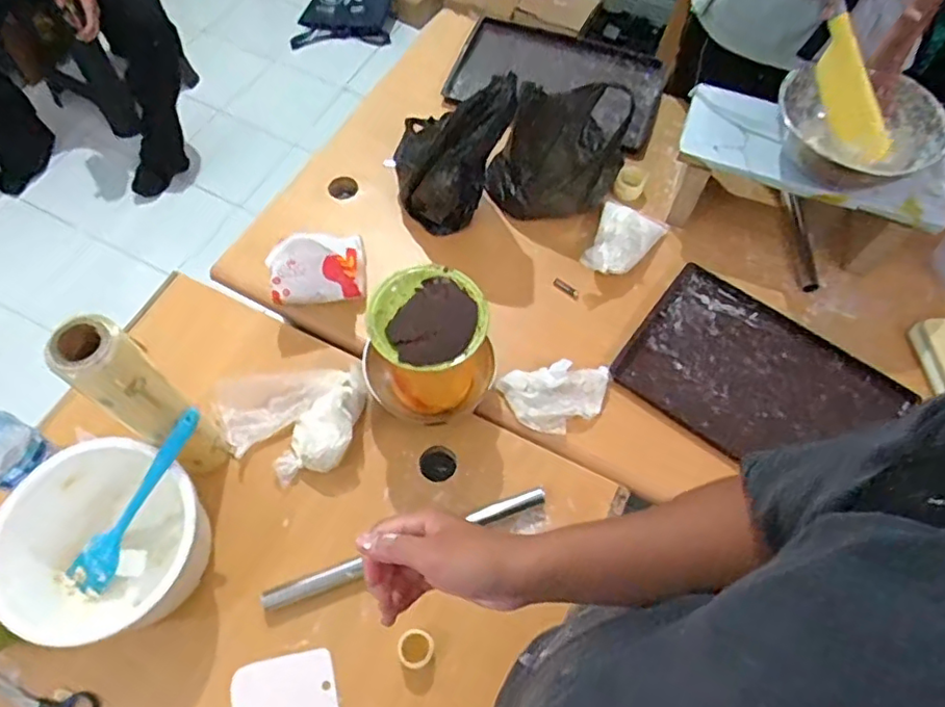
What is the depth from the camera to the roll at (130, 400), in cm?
66.3
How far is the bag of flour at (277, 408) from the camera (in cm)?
80.5
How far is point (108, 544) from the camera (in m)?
0.68
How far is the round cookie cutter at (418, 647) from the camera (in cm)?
70.6
